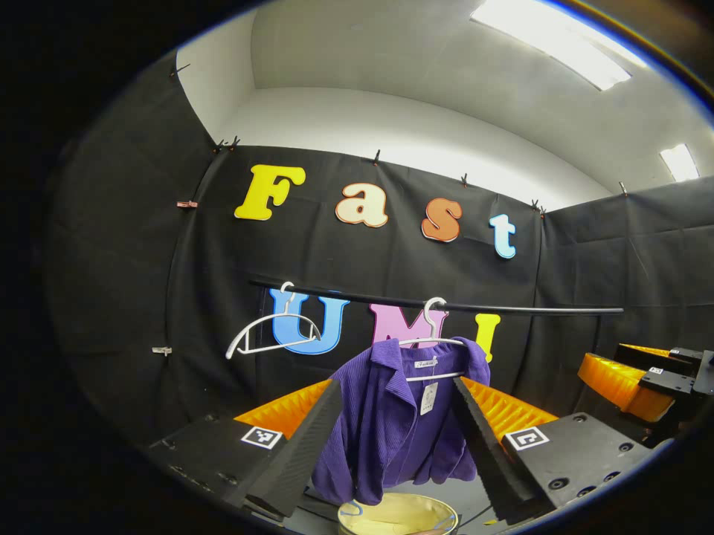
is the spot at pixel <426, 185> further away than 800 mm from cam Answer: yes
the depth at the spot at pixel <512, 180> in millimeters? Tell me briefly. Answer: Maybe 1318 mm.
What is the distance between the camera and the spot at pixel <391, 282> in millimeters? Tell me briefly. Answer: The spot at pixel <391, 282> sits about 996 mm away.
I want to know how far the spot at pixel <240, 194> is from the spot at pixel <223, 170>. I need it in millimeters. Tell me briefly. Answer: roughly 239 mm
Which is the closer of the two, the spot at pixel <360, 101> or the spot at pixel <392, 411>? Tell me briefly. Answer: The spot at pixel <392, 411>, by the look of it.
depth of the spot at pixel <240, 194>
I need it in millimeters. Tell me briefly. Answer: The camera is 1002 mm from the spot at pixel <240, 194>.
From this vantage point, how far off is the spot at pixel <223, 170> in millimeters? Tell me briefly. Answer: Approximately 1020 mm.
